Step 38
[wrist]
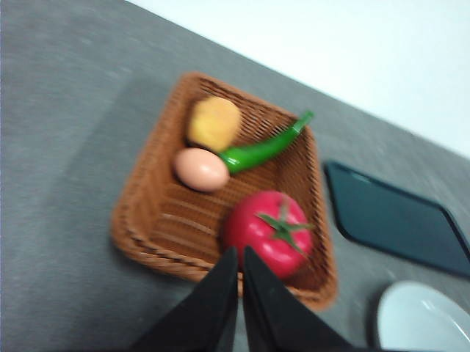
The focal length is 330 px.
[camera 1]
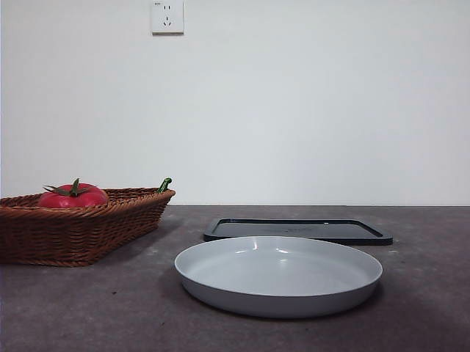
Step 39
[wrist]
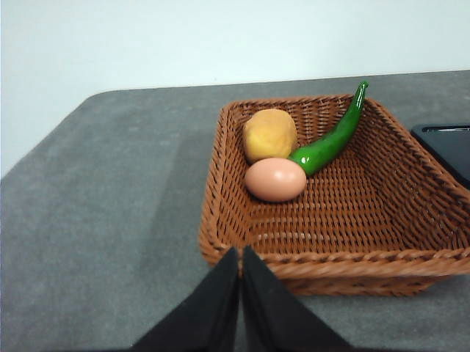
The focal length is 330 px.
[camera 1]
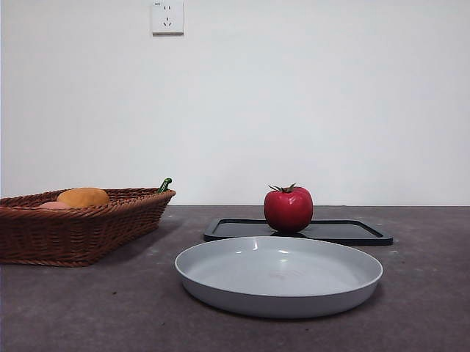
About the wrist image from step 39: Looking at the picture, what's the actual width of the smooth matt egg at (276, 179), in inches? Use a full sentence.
The breadth of the smooth matt egg at (276, 179) is about 2.3 inches.
